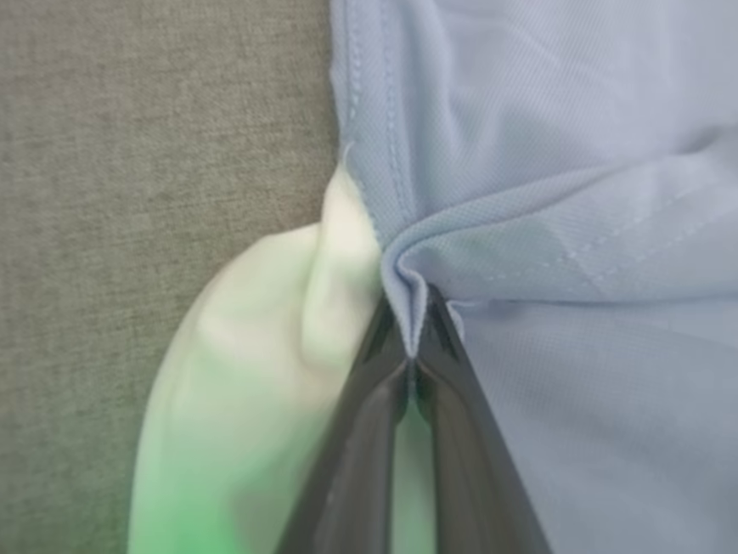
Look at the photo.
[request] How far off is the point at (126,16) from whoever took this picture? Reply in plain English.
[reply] The depth of the point at (126,16) is 8.9 cm.
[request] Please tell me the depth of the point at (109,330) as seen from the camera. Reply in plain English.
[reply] The z-distance from the camera to the point at (109,330) is 8.2 cm.
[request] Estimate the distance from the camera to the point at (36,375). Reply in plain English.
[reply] Measured from the camera, the point at (36,375) is 7.8 cm away.
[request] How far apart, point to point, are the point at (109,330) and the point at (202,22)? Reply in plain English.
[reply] Taking depth into account, the point at (109,330) and the point at (202,22) are 6.8 cm apart.
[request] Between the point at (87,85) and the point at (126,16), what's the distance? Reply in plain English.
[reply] A straight line from the point at (87,85) to the point at (126,16) would be 1.8 cm long.
